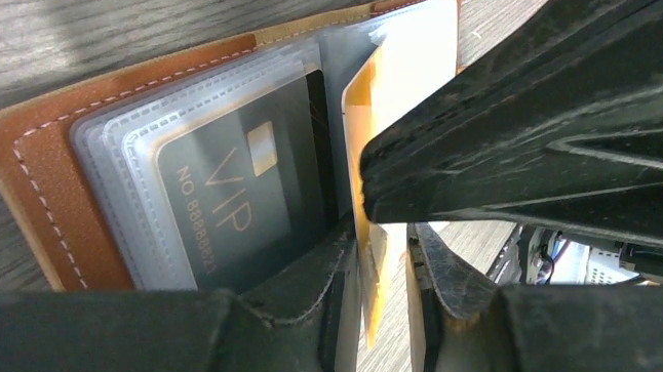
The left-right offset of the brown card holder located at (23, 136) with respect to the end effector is 5.4 cm left.
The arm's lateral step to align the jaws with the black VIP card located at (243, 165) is 2.9 cm left.
